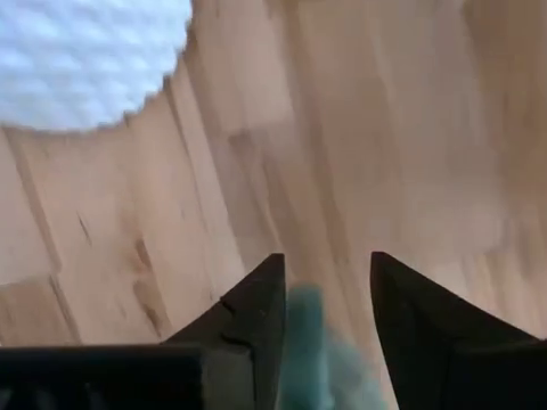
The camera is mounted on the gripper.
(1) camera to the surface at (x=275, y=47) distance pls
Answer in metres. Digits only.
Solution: 0.175
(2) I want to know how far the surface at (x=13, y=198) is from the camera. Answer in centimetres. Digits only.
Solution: 19.1
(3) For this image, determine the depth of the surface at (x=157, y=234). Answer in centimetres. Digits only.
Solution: 18.7
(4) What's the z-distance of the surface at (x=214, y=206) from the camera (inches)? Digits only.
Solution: 7.3
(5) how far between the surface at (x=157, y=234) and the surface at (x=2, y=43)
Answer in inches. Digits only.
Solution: 4.3
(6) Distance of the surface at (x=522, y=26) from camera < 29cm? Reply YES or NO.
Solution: YES
